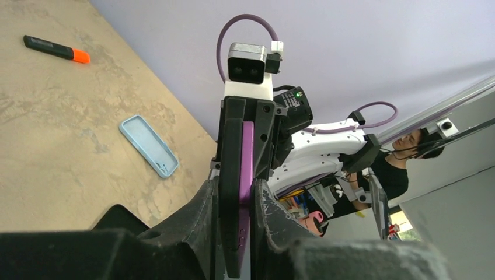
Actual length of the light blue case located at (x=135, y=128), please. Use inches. 6.0
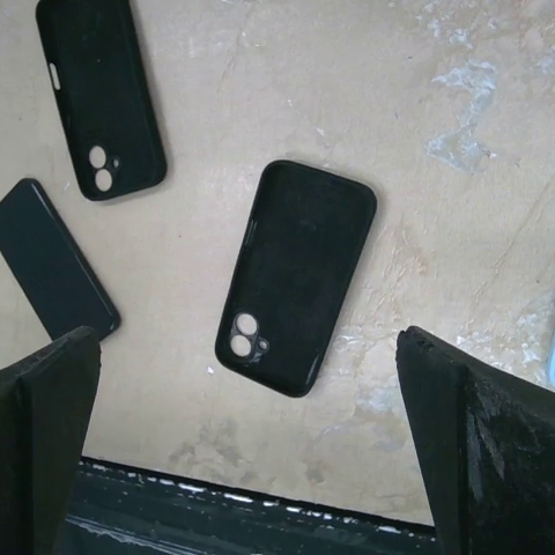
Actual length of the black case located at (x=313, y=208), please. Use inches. 6.0
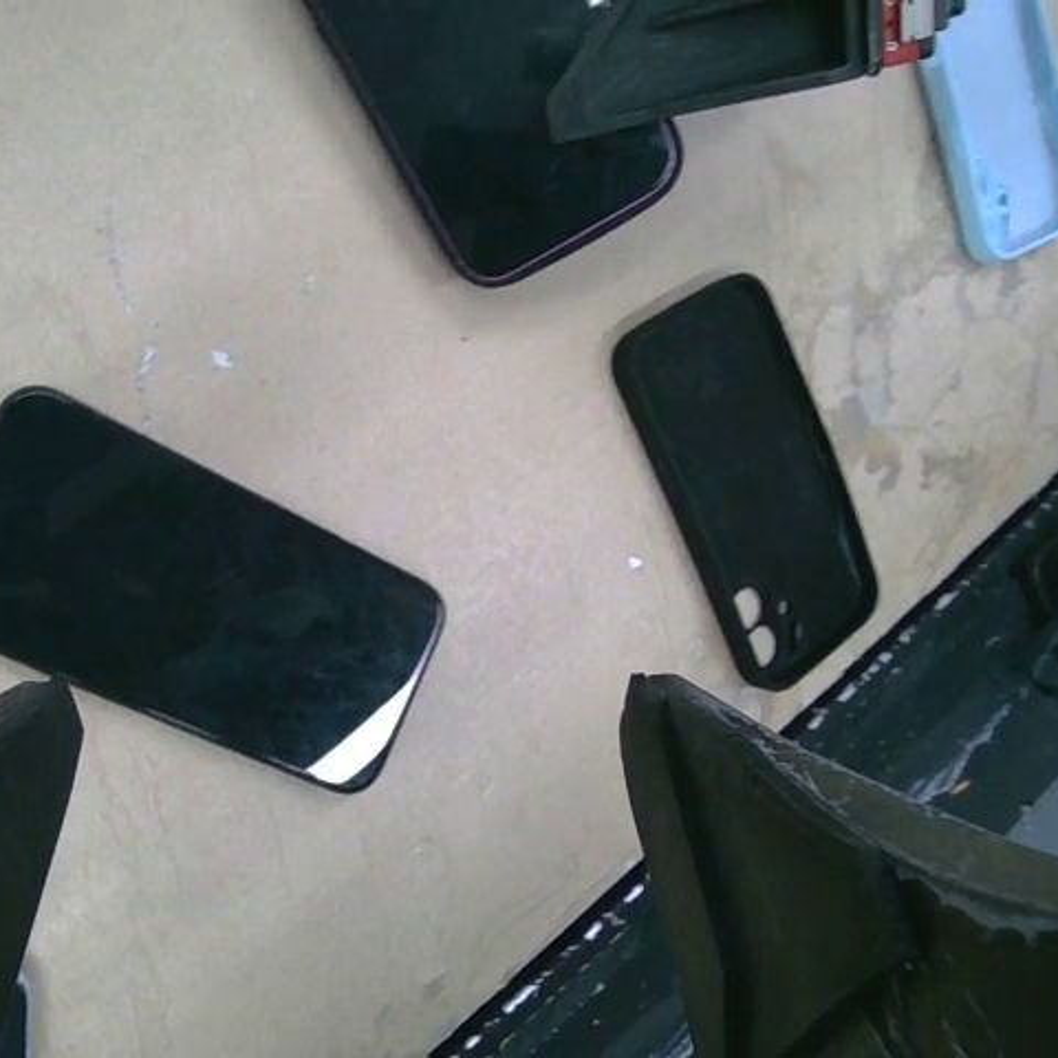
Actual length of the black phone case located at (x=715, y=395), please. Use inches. 6.0
